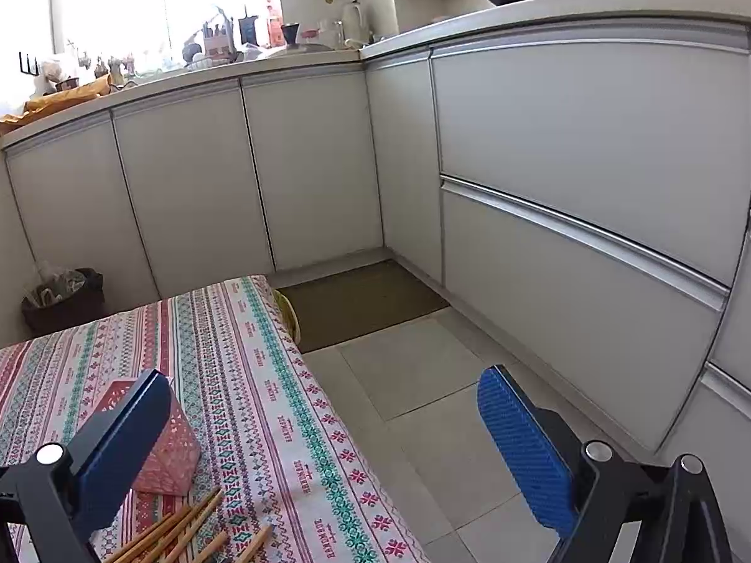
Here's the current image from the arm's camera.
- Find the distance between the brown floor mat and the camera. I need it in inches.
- 47.9 inches
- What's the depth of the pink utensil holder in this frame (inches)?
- 11.8 inches
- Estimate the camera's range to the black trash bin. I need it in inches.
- 36.2 inches
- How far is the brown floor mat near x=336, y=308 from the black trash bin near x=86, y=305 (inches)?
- 30.1 inches
